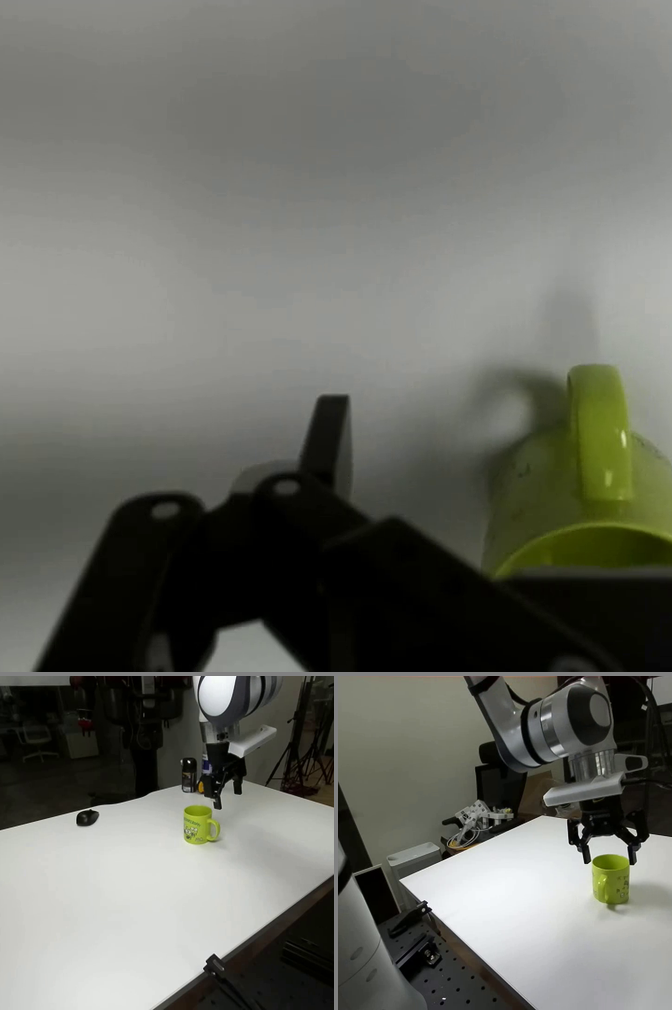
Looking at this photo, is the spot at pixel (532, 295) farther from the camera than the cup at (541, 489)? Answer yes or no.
yes
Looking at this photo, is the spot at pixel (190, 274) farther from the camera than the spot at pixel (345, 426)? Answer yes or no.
yes
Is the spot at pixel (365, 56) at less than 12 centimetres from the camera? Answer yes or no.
no
